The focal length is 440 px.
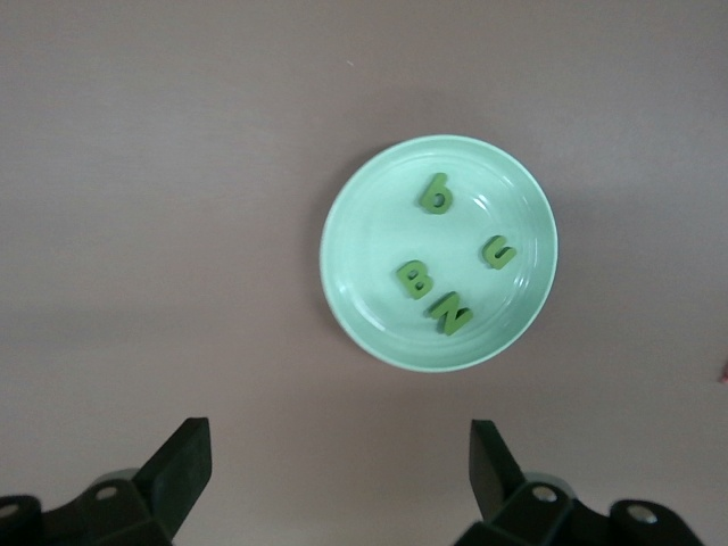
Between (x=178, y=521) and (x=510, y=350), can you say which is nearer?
(x=178, y=521)

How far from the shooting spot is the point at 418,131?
1.221ft

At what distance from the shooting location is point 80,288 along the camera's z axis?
37.7 centimetres

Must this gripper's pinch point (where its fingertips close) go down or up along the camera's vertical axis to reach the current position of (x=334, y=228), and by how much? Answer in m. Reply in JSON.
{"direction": "up", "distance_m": 0.103}

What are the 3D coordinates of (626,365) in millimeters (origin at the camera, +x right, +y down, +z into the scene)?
(256, 87, 434)

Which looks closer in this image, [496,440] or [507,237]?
[496,440]

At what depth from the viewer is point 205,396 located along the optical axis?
407mm

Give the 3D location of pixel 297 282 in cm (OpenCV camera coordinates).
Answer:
(-6.2, 0.4, 39.1)

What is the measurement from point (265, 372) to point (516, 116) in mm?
318

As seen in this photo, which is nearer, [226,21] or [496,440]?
[496,440]

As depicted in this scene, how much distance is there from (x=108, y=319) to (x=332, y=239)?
8.31 inches

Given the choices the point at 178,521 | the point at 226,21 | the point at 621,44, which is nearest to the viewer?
the point at 178,521

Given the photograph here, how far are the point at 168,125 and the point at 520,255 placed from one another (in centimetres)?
31.8

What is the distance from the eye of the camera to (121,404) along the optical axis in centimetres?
40.2

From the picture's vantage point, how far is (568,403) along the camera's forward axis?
17.24 inches

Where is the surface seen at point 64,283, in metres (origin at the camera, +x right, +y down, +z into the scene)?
(-0.261, 0.005, 0.375)

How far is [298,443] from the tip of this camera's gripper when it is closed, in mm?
283

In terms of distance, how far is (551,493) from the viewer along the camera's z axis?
103 mm

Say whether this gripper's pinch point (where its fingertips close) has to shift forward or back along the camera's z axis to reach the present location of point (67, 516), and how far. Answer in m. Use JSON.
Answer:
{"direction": "back", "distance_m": 0.063}

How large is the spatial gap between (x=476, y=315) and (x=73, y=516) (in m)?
0.35

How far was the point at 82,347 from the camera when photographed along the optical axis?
0.39 m

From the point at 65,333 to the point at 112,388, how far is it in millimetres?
63

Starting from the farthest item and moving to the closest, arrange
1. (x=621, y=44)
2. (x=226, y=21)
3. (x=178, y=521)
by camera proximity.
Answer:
(x=621, y=44), (x=226, y=21), (x=178, y=521)

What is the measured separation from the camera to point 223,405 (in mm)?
410

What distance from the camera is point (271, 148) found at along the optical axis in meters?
0.37

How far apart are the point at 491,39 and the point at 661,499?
499 mm

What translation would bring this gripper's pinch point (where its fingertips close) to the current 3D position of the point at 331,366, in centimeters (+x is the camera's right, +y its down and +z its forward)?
(-2.3, 2.1, 24.6)
